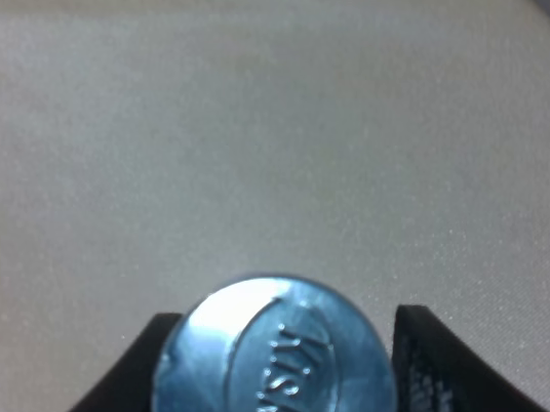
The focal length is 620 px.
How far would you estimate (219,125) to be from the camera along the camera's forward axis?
0.20m

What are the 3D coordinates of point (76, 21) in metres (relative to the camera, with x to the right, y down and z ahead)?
(-0.068, -0.063, 0.211)

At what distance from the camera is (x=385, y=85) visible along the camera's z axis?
0.20 m

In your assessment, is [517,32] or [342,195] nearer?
[342,195]

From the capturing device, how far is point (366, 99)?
203 millimetres

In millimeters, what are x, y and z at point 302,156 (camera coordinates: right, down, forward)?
(9, -16, 196)

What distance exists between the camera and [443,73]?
0.677 ft

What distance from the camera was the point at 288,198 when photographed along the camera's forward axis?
192 mm

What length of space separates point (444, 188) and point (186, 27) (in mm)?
101

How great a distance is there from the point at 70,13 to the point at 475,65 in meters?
0.14

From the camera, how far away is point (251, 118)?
0.656 feet

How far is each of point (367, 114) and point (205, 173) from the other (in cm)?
5.6

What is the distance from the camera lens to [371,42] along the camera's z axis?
0.21 m

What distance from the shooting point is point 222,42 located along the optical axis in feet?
0.68

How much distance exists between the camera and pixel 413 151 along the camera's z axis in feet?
0.65

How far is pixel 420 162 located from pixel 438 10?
0.186 feet

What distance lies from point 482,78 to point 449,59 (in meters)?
0.01

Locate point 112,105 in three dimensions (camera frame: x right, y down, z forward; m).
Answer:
(-0.053, -0.033, 0.201)

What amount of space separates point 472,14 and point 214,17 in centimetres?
8.8
